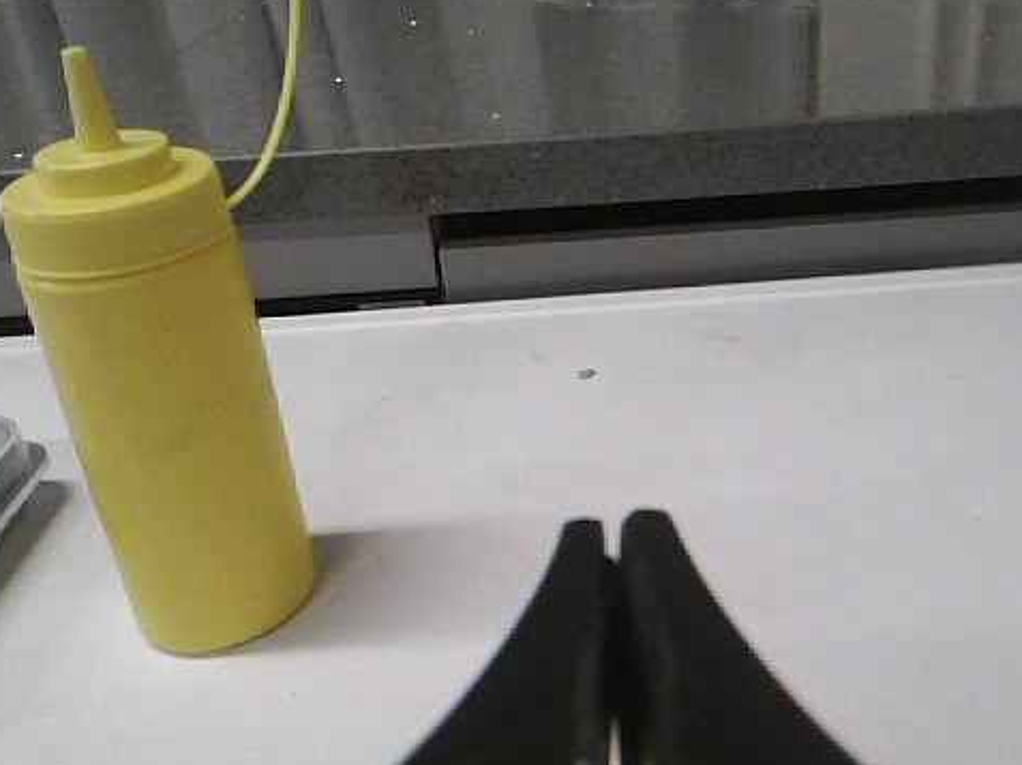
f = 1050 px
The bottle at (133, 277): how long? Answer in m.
approximately 0.201 m
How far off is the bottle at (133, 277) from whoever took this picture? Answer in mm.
approximately 308 mm
